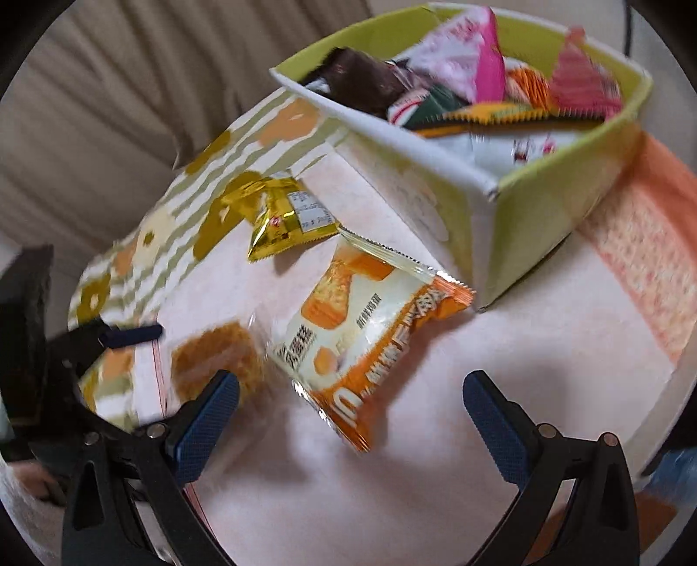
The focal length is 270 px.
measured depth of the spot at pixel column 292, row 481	17.1cm
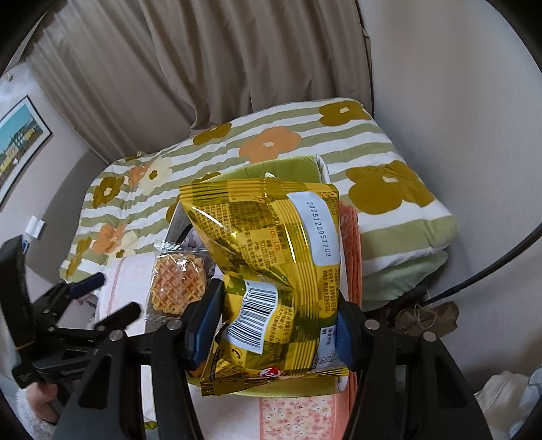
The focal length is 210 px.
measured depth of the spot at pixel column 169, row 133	133.1cm
